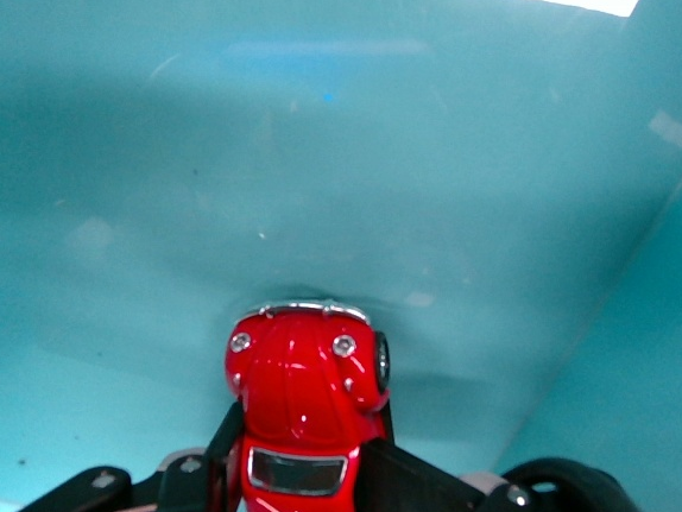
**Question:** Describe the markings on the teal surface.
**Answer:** The teal surface has scattered small specks, scuffs and pale smudges.

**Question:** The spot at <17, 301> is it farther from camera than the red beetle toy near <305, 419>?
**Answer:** Yes.

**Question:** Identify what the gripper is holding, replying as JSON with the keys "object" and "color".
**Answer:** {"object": "toy car", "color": "red"}

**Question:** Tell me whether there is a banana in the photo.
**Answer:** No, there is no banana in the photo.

